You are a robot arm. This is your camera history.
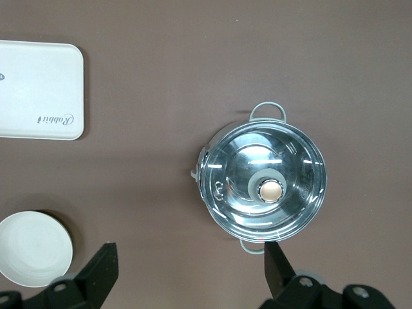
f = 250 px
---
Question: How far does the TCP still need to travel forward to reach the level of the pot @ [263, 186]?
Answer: 26.7 centimeters

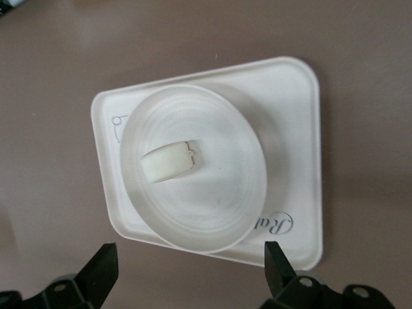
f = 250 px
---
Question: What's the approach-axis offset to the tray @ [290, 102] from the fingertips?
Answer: 8.6 centimeters

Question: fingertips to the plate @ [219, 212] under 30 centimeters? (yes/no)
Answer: yes

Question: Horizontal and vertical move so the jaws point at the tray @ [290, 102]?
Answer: 9.1 centimeters right, 10.1 centimeters up

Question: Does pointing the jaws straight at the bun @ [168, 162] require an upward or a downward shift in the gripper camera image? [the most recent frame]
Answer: up

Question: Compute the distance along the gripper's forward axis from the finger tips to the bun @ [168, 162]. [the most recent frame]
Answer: 13.4 centimeters

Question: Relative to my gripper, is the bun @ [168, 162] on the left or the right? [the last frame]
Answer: left

